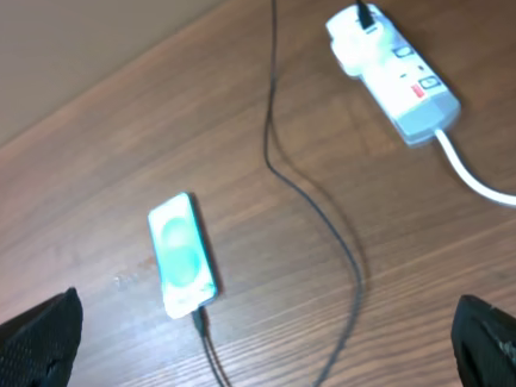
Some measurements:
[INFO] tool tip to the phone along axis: 0.29 metres.
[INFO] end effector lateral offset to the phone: 0.09 metres to the left.
